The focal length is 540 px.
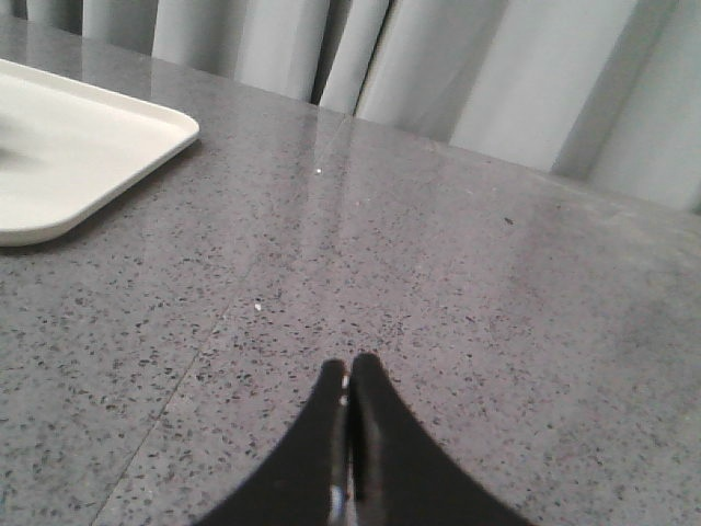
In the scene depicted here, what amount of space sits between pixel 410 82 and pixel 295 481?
22.62 inches

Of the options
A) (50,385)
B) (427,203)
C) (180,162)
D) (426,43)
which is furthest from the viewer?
(426,43)

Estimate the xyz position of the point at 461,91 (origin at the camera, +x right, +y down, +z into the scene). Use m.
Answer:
(0.132, -0.183, 0.624)

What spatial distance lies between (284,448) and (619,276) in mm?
391

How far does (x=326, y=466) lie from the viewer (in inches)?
2.89

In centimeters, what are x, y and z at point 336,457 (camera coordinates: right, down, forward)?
(-0.1, 2.9, 7.6)

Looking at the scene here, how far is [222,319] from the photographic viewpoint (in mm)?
243

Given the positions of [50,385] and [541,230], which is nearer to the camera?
[50,385]

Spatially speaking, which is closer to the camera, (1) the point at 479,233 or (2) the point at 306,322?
(2) the point at 306,322

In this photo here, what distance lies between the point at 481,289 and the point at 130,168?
23.5cm

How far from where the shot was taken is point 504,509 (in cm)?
6.3

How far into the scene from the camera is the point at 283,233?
0.329 meters

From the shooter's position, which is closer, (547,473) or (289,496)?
(289,496)

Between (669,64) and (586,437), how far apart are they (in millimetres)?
505

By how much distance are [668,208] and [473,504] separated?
2.135 ft

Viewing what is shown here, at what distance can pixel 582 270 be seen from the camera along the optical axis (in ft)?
1.309

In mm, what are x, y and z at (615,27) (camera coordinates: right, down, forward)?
(266, -221, 540)

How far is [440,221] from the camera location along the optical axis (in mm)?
411

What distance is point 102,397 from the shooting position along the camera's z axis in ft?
0.625

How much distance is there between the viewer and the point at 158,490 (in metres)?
0.166

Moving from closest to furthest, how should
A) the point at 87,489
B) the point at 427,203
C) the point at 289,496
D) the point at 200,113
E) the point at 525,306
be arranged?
the point at 289,496 < the point at 87,489 < the point at 525,306 < the point at 427,203 < the point at 200,113

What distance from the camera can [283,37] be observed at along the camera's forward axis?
0.588 metres

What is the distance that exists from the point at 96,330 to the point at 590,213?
459mm
